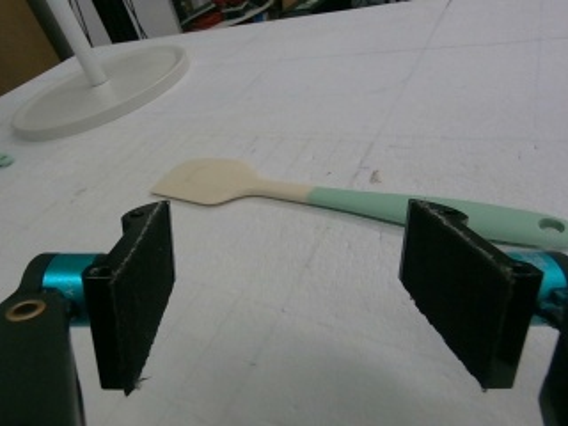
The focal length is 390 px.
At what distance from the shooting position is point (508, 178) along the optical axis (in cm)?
18.1

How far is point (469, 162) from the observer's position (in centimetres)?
19.4

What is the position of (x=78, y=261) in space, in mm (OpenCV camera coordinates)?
(-43, 10, 77)

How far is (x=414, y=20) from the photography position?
35.7 cm

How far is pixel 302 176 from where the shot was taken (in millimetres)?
216

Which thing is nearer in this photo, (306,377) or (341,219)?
(306,377)

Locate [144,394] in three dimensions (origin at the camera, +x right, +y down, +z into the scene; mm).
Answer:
(-51, 66, 136)

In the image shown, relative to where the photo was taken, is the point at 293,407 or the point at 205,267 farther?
the point at 205,267

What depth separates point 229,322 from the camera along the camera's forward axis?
0.152m

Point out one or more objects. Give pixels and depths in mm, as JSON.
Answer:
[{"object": "spatula", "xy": [352, 203], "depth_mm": 184}]

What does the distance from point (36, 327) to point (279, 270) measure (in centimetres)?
11.6

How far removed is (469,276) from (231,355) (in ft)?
0.305

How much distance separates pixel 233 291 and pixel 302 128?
5.21 inches

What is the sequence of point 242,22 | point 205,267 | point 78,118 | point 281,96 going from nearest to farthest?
point 205,267
point 281,96
point 78,118
point 242,22

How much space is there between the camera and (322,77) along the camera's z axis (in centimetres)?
31.2

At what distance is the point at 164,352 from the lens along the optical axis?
14.8 cm

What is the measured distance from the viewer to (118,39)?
1.376 m

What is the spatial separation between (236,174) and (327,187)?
2.26 inches
